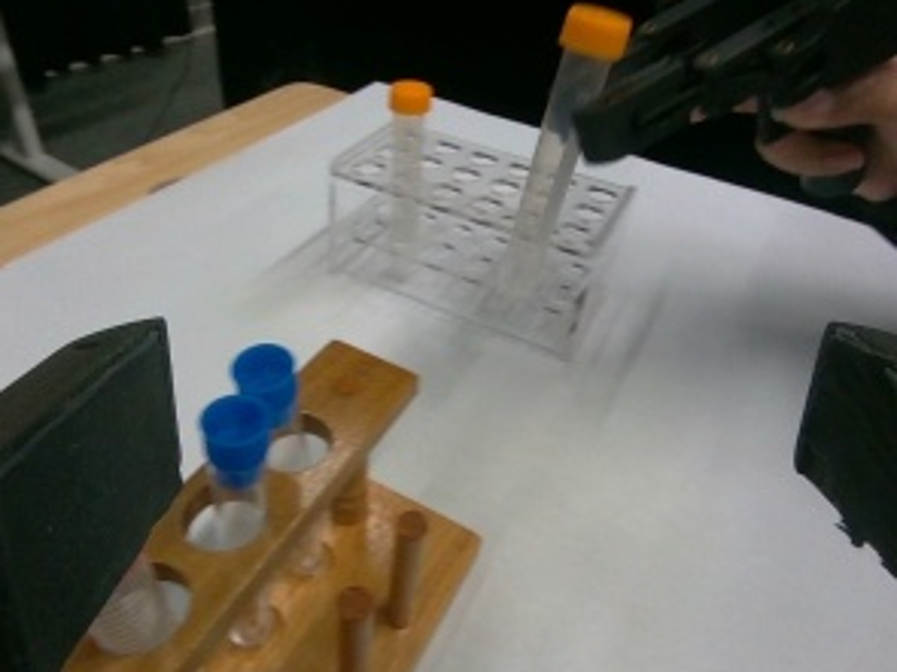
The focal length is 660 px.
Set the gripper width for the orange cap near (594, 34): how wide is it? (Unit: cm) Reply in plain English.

The orange cap near (594, 34) has a width of 2 centimeters.

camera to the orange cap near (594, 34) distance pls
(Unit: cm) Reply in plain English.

The distance between the lens and the orange cap near (594, 34) is 21 centimeters.

